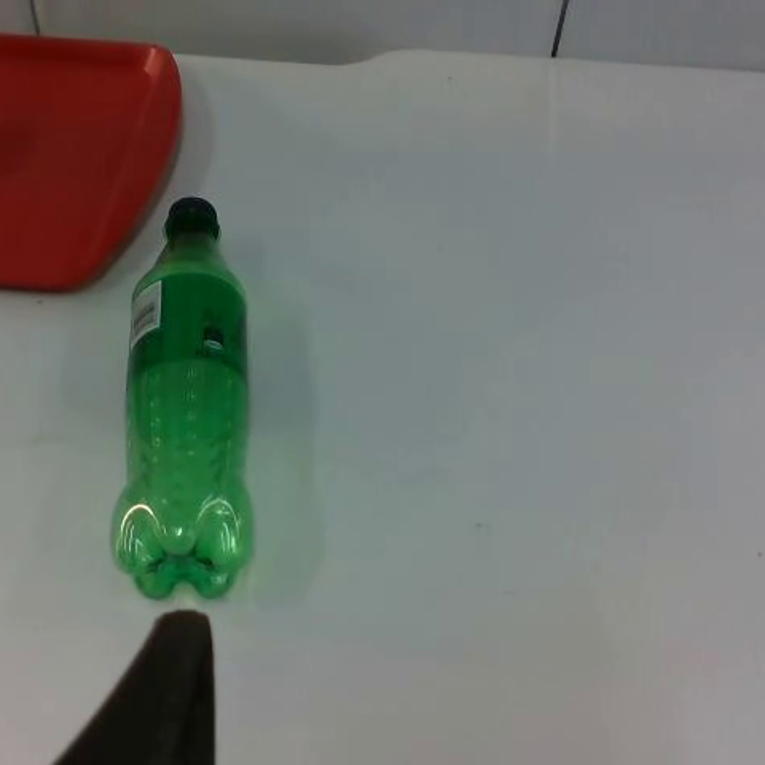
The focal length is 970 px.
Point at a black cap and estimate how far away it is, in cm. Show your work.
Position in the image: (192, 215)
Opposite edges: (168, 218), (217, 218)
Size in the image = 217 − 168 = 49 px
True size ≈ 2.8 cm
Depth = focal length × true size / size in the image = 970 × 2.8 / 49 = 55.4 cm
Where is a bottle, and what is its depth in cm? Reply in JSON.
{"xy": [182, 518], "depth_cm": 40.7}
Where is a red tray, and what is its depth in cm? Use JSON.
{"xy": [19, 160], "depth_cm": 64.5}
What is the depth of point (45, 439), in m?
0.499
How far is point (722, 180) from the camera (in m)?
0.624
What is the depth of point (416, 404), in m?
0.511
